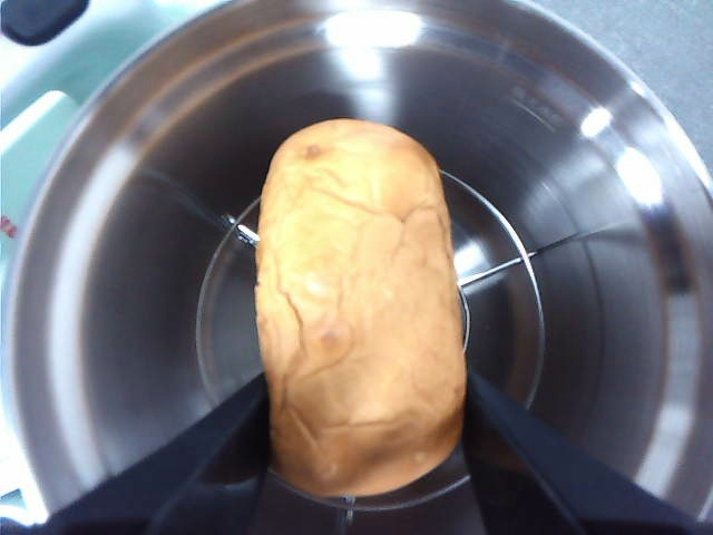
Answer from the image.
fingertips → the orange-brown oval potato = 3.7 centimetres
